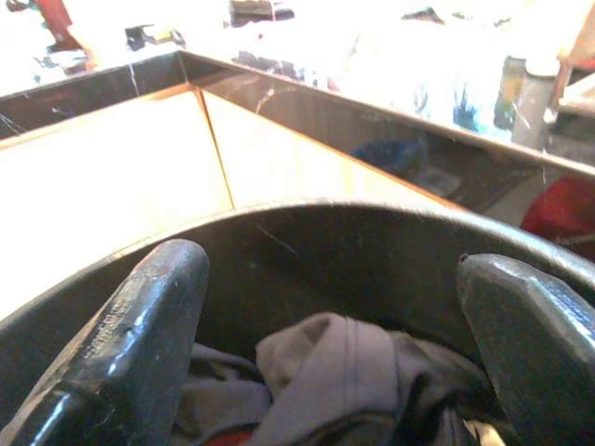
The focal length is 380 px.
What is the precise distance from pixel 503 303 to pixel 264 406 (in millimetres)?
163

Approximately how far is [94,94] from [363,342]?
3.379 feet

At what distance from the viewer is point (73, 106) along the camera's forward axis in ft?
3.148

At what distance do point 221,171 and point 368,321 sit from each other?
1.054 meters

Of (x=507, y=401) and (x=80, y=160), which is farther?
(x=80, y=160)

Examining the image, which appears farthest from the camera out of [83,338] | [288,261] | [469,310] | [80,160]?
[80,160]

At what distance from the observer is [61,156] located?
3.219ft

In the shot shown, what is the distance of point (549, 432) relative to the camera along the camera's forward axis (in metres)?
0.068

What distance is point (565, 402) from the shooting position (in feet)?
0.210

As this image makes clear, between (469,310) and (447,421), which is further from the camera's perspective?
(447,421)

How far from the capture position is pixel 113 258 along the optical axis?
0.217 meters

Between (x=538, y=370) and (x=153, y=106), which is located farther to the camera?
(x=153, y=106)

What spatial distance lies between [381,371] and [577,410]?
0.465 ft

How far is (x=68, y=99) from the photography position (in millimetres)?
947

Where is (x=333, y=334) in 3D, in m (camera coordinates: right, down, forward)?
(0.019, 0.066, 0.222)

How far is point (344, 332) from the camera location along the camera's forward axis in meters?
0.222

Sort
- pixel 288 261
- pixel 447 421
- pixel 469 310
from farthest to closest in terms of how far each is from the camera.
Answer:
pixel 288 261, pixel 447 421, pixel 469 310

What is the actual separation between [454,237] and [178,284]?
0.157 metres

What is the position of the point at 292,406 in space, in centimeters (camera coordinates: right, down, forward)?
(-0.4, 9.1, 18.7)

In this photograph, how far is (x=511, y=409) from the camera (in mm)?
77

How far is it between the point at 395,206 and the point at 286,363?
111 millimetres

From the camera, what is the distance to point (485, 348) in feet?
0.289

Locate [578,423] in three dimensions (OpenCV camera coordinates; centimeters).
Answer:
(4.5, 3.2, 6.1)
